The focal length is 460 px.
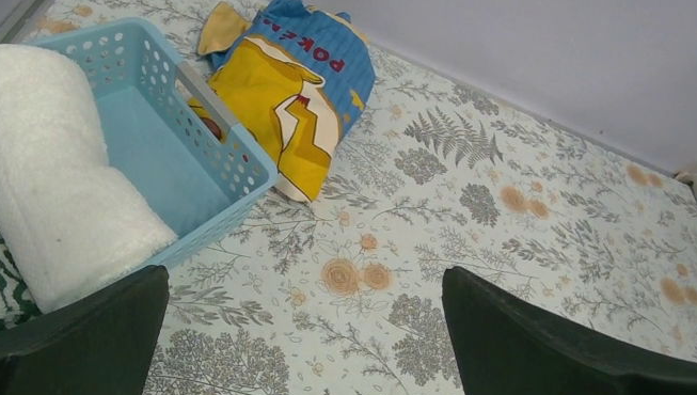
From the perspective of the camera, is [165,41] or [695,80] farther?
[695,80]

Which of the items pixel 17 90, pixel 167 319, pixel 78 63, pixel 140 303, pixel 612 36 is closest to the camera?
pixel 140 303

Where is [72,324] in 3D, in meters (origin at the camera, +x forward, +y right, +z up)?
(0.089, -0.057, -0.026)

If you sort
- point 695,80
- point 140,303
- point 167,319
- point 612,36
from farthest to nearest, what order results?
point 695,80 → point 612,36 → point 167,319 → point 140,303

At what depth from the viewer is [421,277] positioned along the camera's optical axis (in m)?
0.50

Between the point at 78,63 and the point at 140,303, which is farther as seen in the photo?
the point at 78,63

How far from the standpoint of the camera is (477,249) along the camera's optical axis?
1.813ft

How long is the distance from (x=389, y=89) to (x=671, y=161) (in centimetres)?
54.0

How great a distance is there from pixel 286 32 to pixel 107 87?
20.4 centimetres

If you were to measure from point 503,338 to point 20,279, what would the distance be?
0.32 m

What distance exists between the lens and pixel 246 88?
0.46 meters

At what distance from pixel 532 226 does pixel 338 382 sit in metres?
0.35

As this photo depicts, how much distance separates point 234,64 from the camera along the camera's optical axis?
0.49 m

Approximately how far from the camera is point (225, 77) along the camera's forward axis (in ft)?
1.58

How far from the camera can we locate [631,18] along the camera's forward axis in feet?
2.06

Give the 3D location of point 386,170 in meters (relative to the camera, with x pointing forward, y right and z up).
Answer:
(0.559, 0.045, 0.032)

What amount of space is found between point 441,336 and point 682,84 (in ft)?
1.78

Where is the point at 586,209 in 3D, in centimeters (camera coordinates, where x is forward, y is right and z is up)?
(67.6, 33.6, -1.8)

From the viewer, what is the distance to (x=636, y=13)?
2.046 ft

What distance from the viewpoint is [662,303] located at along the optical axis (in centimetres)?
63.8

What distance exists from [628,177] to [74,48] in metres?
0.79

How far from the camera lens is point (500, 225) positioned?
1.930 ft

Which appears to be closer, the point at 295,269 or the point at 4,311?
the point at 4,311
